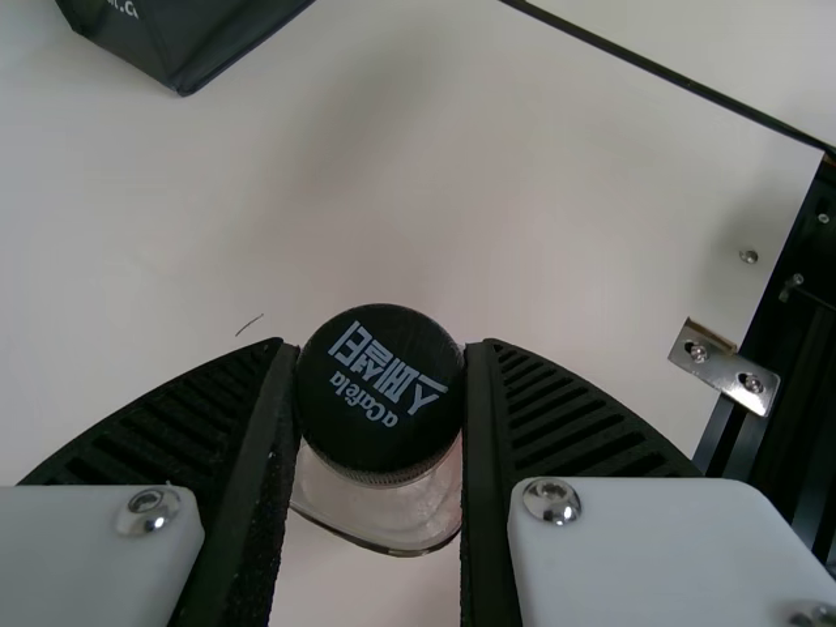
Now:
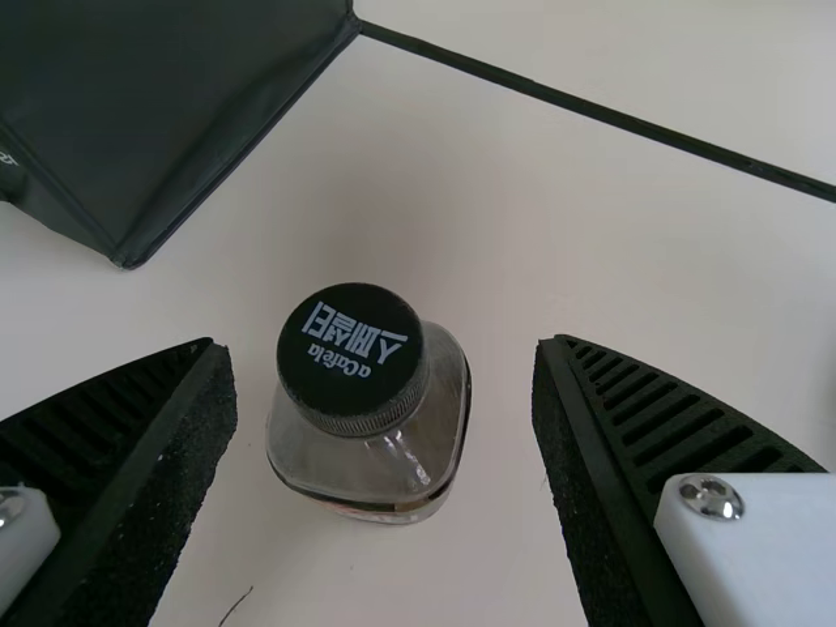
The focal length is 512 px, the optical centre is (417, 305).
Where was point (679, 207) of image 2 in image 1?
[625, 106]
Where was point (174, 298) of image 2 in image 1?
[215, 121]
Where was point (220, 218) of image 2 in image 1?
[256, 70]
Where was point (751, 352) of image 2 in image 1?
[661, 210]
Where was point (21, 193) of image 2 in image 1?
[96, 27]
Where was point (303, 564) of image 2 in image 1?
[300, 305]
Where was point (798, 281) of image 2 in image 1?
[707, 168]
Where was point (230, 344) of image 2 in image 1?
[257, 157]
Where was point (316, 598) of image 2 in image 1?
[308, 327]
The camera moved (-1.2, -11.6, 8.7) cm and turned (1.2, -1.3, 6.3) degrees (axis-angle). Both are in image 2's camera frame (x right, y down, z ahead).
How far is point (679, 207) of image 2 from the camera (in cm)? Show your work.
Same point in image 1: (625, 106)
Lens distortion: small
Without the rotation = (625, 106) rotated by (-1.2, 1.3, -6.3) degrees = (614, 94)
Disparity in y = 94 − 207 = -113 px
Pixels from centre = 94 − 305 = -211 px
Depth = (focal length × move down − pixels from centre × move ahead) / disparity = (512 × (-11.6) − (-211) × 8.7) / (-113) = (-5939.2 − (-1835.7)) / (-113) = -4103.5 / (-113) = 36.3 cm
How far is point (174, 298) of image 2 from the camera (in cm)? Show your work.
Same point in image 1: (215, 121)
Lens distortion: small
Without the rotation = (215, 121) rotated by (-1.2, 1.3, -6.3) degrees = (212, 157)
Disparity in y = 157 − 298 = -141 px
Pixels from centre = 157 − 305 = -148 px
Depth = (focal length × move down − pixels from centre × move ahead) / disparity = (512 × (-11.6) − (-148) × 8.7) / (-141) = (-5939.2 − (-1287.6)) / (-141) = -4651.6 / (-141) = 33.0 cm
